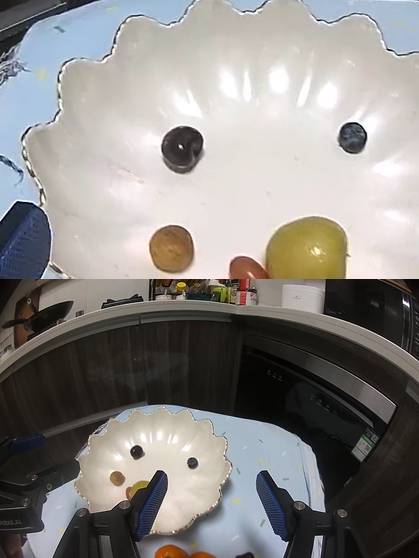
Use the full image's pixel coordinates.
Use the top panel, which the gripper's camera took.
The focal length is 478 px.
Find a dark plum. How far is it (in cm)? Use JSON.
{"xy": [182, 147], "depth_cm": 30.7}
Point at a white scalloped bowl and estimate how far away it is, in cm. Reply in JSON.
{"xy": [281, 88], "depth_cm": 36.5}
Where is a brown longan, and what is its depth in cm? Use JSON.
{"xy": [172, 250], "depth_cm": 25.0}
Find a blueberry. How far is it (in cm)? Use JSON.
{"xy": [352, 137], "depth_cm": 33.3}
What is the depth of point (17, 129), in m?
0.33
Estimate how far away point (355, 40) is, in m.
0.35
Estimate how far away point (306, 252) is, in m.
0.23
